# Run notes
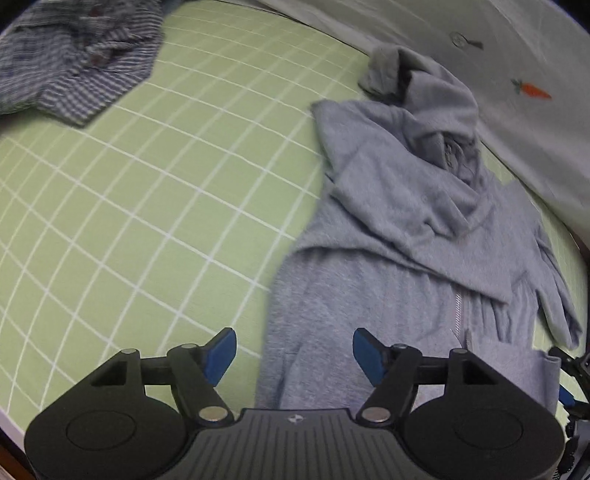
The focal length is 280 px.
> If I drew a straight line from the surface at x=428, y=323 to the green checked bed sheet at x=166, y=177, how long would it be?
It's about 25.4 cm.
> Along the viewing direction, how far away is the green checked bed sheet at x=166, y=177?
I'd say 19.7 cm.
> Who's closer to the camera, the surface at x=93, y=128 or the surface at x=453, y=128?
It's the surface at x=93, y=128.
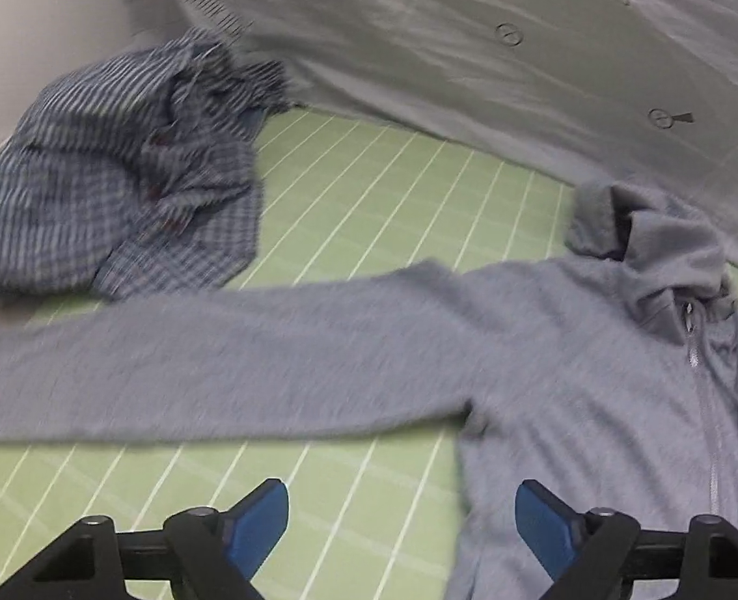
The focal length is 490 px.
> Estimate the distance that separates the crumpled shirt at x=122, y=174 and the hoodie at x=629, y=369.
Estimated: 45.6 cm.
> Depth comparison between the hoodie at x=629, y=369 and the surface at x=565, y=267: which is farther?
The surface at x=565, y=267 is deeper.
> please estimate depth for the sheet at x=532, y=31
Approximately 42.2 cm.
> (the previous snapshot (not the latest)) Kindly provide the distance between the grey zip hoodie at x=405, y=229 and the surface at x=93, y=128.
Around 31.2 cm.
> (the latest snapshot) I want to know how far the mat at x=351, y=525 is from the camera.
Roughly 24.6 cm.
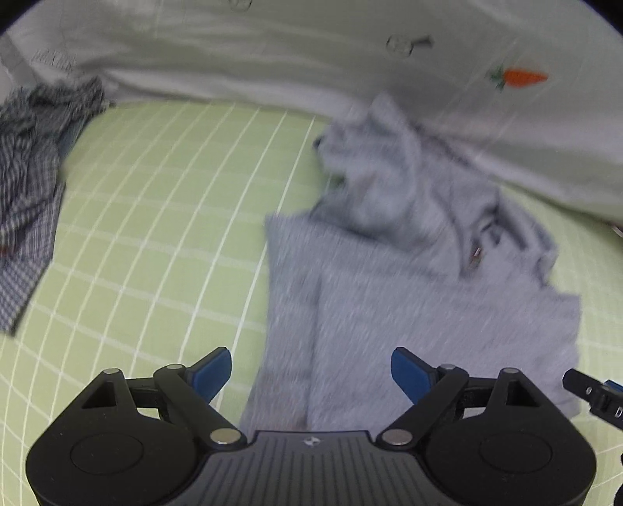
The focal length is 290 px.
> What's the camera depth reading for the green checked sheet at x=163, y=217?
About 23.9 cm from the camera.
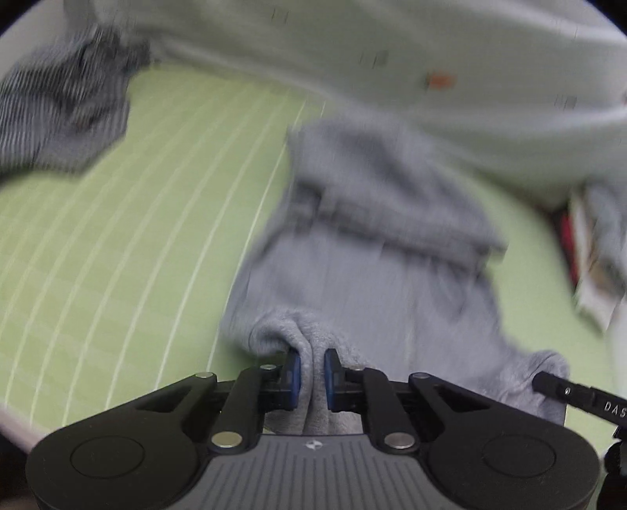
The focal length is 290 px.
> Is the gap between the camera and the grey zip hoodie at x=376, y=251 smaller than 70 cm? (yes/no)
Yes
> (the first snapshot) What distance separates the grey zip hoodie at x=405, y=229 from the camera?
I'd say 22.0 cm.
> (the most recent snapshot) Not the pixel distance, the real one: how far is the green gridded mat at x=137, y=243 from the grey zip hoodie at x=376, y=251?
25.8 cm
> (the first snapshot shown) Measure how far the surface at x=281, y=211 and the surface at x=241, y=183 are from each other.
It comes to 4.0 cm.
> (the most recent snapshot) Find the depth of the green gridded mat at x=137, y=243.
Approximately 24.6 cm.
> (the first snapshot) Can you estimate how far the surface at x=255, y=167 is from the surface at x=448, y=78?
25.3 cm
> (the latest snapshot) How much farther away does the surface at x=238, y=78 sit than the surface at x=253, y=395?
That's about 38.6 cm.
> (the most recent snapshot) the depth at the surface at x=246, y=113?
I'd estimate 40.3 cm.
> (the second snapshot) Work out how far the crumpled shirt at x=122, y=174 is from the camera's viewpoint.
39.1 cm.
